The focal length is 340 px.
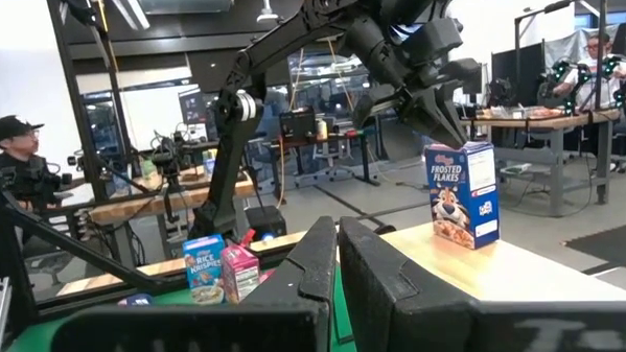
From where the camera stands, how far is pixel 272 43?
0.529 meters

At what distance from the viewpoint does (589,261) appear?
6.002 ft

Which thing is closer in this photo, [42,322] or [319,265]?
[319,265]

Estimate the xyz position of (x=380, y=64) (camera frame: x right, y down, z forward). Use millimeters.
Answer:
(76, -125, 380)

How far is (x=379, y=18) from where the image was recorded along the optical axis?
0.388 metres

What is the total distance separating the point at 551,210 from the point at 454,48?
2.646 meters

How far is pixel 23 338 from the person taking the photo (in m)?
0.505

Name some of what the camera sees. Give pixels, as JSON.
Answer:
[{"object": "person", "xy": [20, 169]}]

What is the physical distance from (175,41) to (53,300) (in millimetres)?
3405

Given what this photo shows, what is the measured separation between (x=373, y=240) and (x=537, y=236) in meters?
2.537

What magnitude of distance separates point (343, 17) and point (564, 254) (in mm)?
2143

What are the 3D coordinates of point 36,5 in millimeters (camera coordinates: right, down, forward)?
(-2354, -1447, 2851)

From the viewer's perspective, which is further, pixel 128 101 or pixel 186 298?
pixel 128 101

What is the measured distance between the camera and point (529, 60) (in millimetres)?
2535

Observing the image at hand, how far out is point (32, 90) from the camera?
9.388 feet

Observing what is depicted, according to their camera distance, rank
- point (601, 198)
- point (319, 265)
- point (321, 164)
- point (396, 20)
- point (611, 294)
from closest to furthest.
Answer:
1. point (319, 265)
2. point (611, 294)
3. point (396, 20)
4. point (601, 198)
5. point (321, 164)

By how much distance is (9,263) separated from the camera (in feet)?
1.756

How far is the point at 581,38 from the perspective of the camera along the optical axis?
2305 mm
